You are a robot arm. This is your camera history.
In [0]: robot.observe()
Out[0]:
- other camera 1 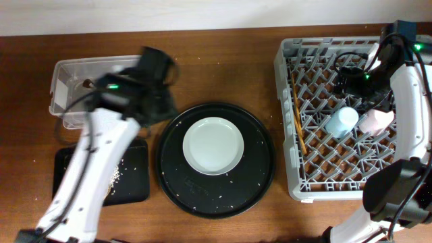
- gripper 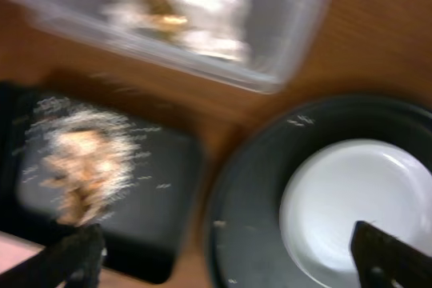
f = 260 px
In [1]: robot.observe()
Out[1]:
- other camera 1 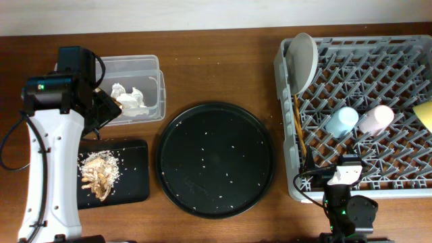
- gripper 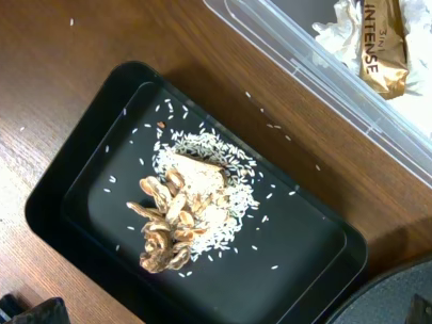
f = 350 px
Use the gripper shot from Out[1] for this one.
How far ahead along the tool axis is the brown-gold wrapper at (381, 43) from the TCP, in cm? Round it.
23 cm
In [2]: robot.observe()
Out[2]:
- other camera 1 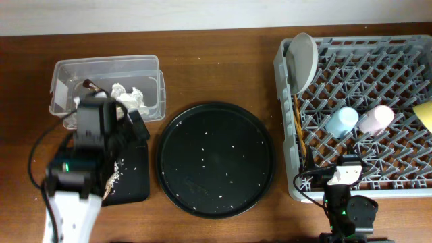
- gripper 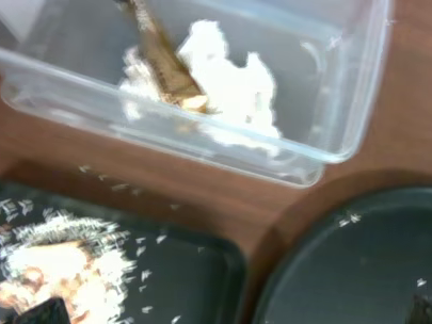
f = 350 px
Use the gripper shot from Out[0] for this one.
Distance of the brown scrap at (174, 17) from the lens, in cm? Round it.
29 cm
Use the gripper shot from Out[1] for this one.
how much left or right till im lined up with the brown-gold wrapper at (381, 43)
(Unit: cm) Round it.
Right by 11 cm
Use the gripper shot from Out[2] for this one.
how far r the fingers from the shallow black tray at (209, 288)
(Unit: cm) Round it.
23 cm
